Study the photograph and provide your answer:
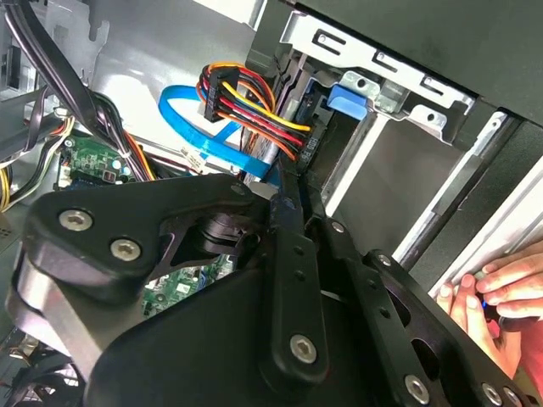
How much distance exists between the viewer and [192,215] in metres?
0.096

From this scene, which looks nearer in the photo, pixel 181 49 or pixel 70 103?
pixel 70 103

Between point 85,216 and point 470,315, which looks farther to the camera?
point 470,315

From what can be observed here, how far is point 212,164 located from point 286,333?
0.216 m

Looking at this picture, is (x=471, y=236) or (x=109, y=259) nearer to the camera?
(x=109, y=259)

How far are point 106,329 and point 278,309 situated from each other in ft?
0.114

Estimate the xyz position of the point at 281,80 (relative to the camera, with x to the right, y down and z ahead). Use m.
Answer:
(0.007, -0.077, 0.214)

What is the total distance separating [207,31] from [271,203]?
20.6cm

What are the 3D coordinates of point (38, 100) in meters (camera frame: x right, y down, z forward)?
(-0.144, -0.062, 0.206)

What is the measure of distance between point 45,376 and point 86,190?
0.352 m

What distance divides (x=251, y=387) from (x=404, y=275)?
0.077 metres

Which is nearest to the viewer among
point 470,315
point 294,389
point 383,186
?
point 294,389

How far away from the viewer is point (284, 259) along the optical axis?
0.088m

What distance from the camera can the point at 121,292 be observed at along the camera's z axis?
0.227 ft

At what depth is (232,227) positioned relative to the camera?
0.113 m

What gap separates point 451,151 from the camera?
0.168 meters

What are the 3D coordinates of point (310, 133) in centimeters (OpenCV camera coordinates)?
(1.7, -2.9, 14.7)

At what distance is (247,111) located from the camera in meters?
0.150

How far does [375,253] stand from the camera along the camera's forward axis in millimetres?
125

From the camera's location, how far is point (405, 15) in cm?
11.6

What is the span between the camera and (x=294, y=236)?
0.325 ft

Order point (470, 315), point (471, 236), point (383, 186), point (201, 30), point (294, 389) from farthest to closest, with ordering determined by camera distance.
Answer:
point (470, 315)
point (201, 30)
point (383, 186)
point (471, 236)
point (294, 389)

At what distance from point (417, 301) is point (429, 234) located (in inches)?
2.59
